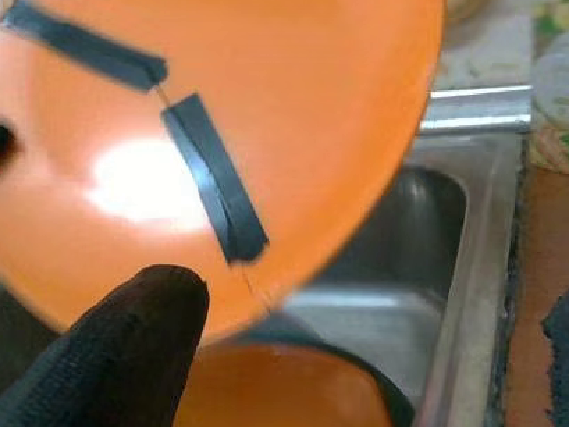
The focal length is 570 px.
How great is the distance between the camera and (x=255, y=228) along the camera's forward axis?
19.5 cm

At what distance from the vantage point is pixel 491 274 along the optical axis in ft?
0.939

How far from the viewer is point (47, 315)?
20.0 centimetres

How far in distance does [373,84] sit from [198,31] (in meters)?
0.090

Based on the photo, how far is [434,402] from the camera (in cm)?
21.7

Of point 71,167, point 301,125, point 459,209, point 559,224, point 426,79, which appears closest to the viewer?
point 426,79

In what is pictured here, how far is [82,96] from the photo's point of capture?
0.836ft

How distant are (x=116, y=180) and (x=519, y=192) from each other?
0.830 ft

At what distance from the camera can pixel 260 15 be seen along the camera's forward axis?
227 millimetres

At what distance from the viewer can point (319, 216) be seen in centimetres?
18.3

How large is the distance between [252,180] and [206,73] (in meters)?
0.056

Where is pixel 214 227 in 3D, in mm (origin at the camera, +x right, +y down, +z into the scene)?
(-25, 5, 203)

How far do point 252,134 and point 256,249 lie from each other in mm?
46

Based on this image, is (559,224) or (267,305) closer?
(267,305)

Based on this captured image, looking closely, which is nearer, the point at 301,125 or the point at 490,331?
the point at 301,125

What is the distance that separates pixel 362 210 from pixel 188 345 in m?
0.086

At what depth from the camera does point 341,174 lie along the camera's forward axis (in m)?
0.186

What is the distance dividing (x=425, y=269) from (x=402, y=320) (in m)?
0.050

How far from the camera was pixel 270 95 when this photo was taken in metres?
0.213

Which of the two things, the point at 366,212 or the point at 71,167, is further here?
the point at 71,167

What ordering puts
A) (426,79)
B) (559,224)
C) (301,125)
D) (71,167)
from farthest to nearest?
(559,224)
(71,167)
(301,125)
(426,79)

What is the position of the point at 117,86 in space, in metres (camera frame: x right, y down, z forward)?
(-0.071, -0.054, 0.249)

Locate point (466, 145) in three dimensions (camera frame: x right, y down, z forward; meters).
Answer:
(0.143, -0.054, 0.430)
